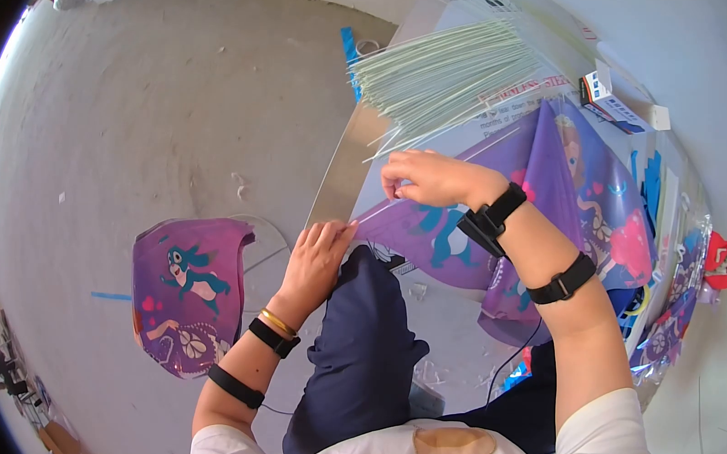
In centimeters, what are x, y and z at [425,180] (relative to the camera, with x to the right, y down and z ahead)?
(7.1, -5.4, 31.6)

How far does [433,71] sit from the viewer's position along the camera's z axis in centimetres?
42.9

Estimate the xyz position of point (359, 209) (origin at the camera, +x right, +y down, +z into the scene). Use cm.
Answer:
(-0.7, -2.9, 45.2)

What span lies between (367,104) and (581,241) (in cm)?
50.7

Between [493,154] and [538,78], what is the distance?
226 mm

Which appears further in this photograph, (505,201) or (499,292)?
(499,292)

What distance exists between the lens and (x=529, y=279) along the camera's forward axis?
25.5 centimetres

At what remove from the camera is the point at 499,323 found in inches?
18.45

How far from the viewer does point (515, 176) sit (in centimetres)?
45.7

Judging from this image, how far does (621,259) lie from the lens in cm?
43.5

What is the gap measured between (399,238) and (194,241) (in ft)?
1.278

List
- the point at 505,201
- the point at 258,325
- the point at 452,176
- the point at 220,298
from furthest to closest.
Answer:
the point at 220,298 > the point at 258,325 > the point at 452,176 > the point at 505,201

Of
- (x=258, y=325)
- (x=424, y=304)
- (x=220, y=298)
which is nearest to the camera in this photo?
(x=258, y=325)

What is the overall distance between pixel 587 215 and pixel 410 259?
0.418 m

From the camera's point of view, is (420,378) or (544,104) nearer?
(544,104)

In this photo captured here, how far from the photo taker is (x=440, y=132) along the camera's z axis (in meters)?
0.448

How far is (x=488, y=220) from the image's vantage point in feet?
0.895

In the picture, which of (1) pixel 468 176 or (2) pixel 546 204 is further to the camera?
(2) pixel 546 204

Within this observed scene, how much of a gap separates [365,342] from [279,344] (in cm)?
13.3

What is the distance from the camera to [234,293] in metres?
0.473

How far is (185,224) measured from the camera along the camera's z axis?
486 millimetres

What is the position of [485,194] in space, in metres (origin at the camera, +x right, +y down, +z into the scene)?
(0.124, -0.035, 0.269)

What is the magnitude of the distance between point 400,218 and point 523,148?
0.276m
